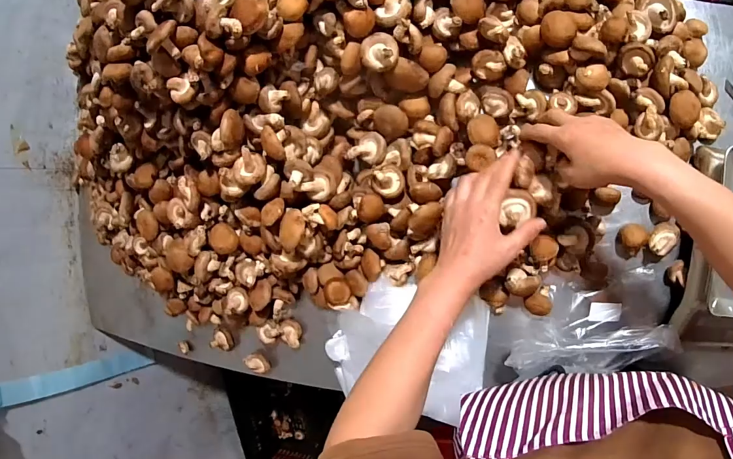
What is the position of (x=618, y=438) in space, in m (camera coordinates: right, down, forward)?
(0.180, 0.164, 0.229)

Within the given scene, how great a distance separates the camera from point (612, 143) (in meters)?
0.352

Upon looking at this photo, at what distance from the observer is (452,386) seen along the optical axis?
22.40 inches

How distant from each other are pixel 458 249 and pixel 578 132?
0.189 meters

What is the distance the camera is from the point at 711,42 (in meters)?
0.426

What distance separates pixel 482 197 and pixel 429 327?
0.524 feet

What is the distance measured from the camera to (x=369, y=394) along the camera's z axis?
38.9 centimetres

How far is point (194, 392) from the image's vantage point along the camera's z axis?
1.441 meters

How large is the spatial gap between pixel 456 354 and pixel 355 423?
0.261 metres

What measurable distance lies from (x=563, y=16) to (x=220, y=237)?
603 mm

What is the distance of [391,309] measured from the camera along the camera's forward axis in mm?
615

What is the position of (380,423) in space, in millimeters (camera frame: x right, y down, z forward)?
(6, 191, 366)

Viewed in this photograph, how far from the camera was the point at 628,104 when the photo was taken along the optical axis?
0.454 metres

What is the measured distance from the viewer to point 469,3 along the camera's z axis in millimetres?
484

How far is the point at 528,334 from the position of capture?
579mm

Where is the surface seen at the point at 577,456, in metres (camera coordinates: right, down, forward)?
(0.146, 0.173, 0.234)
